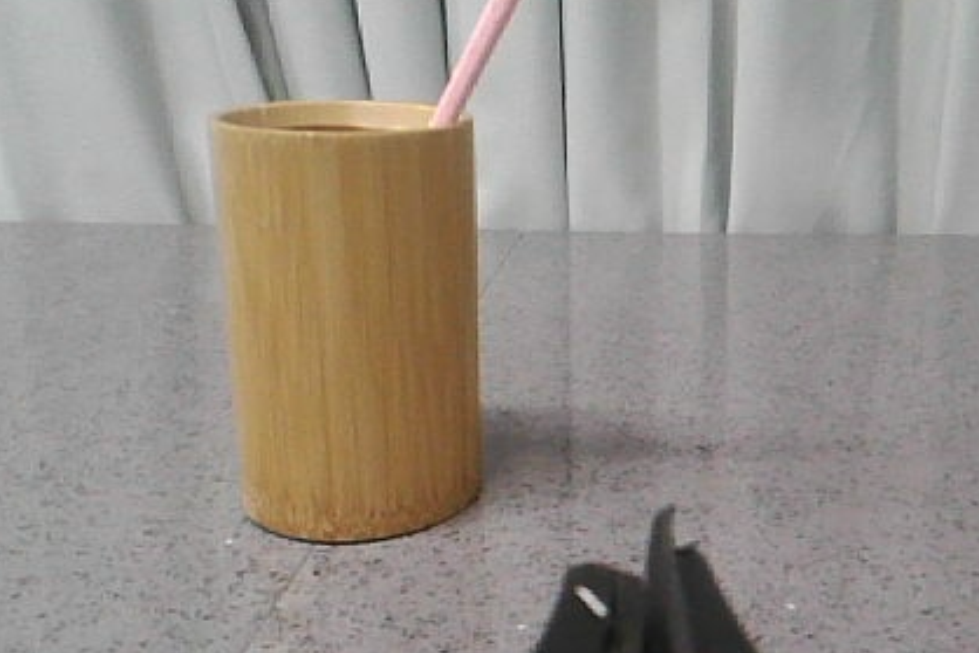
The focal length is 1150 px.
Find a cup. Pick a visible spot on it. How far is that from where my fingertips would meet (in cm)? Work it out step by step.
Where the fingertips would meet: at (647, 647), depth ≈ 11.7 cm
Cup: at (347, 200), depth ≈ 33.5 cm
Forward = object depth - fingertip depth = 33.5 - 11.7 = 21.8 cm
Right of the fingertips ≈ -8.1 cm
Down from the fingertips ≈ -7.0 cm
Straight-line distance = sqrt(forward^2 + right^2 + down^2) = sqrt(21.8^2 + (-8.1)^2 + (-7.0)^2) = 24.3 cm
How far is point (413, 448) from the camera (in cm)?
36.7
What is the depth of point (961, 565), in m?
0.355
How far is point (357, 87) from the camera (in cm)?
77.3
